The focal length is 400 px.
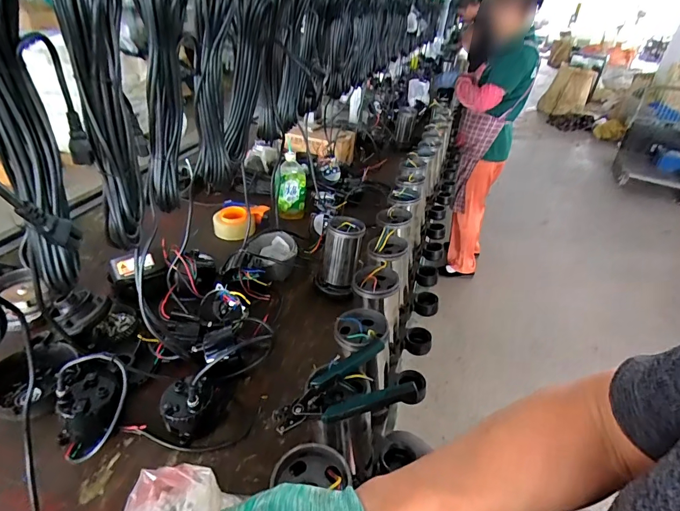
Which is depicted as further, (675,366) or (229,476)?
(229,476)

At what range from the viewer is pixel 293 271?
99.2 centimetres

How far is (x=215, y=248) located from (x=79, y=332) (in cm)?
45.1

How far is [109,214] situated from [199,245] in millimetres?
653

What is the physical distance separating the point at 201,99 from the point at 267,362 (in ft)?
1.694

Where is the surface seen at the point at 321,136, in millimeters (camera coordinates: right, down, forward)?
(-76, -486, 1630)

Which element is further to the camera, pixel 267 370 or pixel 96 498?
pixel 267 370

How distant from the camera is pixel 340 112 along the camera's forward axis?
2.247m

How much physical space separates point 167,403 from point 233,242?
0.567m

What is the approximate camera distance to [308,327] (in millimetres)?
874

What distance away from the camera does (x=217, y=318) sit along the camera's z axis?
2.855 ft

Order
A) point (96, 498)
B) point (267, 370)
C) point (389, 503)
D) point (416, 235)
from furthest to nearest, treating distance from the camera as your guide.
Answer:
point (416, 235) > point (267, 370) > point (96, 498) > point (389, 503)

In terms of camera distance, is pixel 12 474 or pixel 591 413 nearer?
pixel 591 413

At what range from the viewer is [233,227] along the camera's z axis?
116.7cm

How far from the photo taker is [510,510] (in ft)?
1.051

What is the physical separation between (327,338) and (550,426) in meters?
0.558

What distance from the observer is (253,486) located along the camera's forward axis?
0.610m

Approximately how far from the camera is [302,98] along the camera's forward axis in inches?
39.78

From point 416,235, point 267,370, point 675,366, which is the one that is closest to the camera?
point 675,366

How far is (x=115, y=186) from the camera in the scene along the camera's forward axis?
0.525 metres

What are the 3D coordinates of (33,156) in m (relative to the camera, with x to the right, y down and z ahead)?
(-0.332, -0.107, 0.431)

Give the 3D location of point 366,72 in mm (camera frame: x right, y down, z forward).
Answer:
(96, -663, 1446)

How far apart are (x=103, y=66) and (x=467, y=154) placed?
184.0 centimetres
